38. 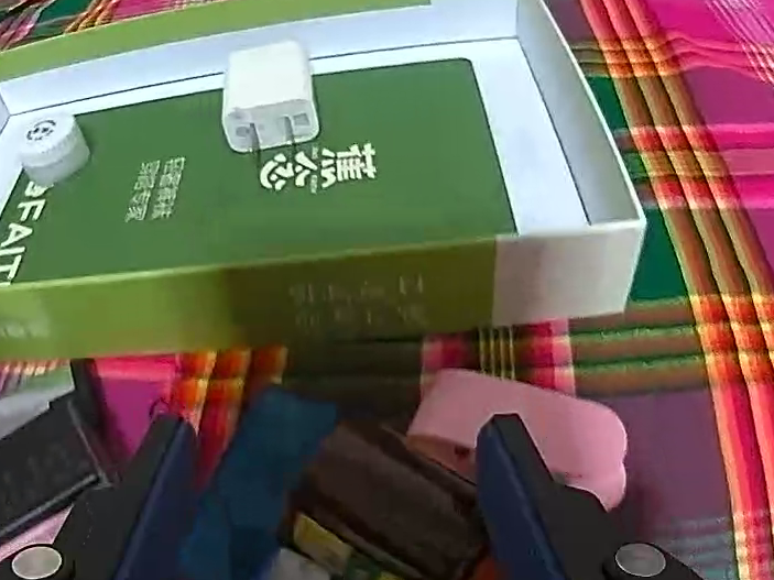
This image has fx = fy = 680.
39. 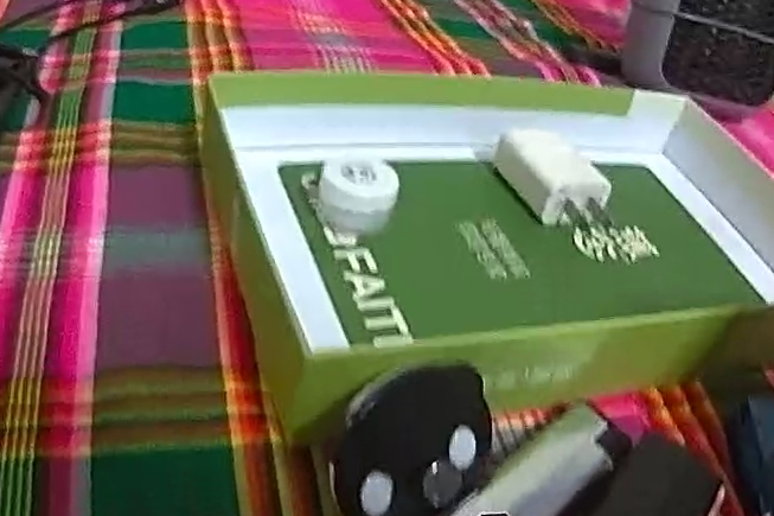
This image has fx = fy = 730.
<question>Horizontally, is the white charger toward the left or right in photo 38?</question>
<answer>Left.</answer>
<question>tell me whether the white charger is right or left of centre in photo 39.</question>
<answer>Right.</answer>
